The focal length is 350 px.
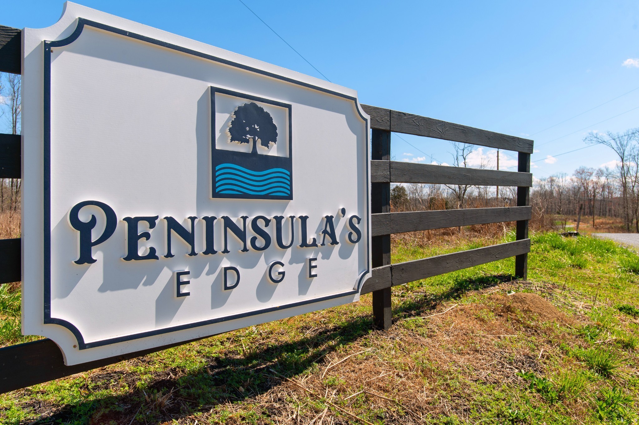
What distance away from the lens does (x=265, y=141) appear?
7.31 feet

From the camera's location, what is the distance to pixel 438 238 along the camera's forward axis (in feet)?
30.9

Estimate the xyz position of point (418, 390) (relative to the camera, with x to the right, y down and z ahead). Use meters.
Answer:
(0.68, 1.23, 2.42)

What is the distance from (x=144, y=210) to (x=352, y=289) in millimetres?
1669

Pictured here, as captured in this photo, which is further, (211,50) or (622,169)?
(622,169)

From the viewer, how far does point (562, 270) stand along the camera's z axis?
5.88 m

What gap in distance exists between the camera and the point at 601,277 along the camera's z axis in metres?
5.56

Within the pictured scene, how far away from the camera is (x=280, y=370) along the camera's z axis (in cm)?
259

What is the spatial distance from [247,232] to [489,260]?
362cm

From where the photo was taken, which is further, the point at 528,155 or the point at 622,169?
the point at 622,169

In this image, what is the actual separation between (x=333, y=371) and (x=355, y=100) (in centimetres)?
213

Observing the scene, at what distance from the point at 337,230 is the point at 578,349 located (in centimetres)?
243

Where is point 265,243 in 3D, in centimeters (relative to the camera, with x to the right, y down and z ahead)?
(-34, 20, 223)

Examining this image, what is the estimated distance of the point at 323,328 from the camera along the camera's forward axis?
3.38 m

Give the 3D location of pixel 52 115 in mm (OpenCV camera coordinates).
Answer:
(-1164, -424, 1531)

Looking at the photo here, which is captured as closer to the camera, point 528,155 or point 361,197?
point 361,197

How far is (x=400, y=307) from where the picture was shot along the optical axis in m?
3.96

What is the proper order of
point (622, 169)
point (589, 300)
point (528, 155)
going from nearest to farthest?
point (589, 300) → point (528, 155) → point (622, 169)

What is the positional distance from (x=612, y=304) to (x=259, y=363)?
173 inches

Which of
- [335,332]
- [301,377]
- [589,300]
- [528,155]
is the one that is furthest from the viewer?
[528,155]

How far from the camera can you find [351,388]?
2.42 metres

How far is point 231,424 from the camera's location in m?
1.99

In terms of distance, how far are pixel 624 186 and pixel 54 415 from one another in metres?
41.9
